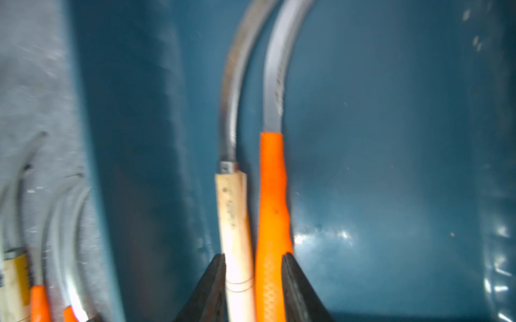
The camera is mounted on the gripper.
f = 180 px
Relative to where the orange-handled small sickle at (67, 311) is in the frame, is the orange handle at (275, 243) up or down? up
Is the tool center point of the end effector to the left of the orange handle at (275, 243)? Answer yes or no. yes
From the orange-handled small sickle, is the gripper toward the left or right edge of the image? right
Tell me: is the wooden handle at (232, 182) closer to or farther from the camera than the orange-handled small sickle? closer
